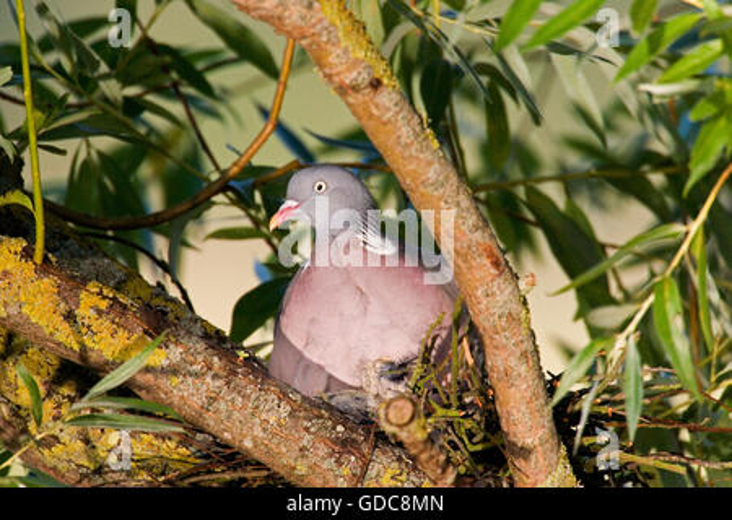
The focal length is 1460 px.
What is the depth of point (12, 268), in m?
1.193
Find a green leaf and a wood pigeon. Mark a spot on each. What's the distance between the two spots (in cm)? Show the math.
Green leaf: at (625, 252), depth ≈ 100.9 cm
Wood pigeon: at (352, 293), depth ≈ 138.2 cm
Difference in the image plane ≈ 19.6 cm
Depth difference = 138.2 − 100.9 = 37.3 cm
Distance = √(difference in the image plane² + depth difference²) = √(19.6² + 37.3²) = 42.1 cm
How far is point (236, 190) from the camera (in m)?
1.560
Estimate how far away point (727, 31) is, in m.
0.964
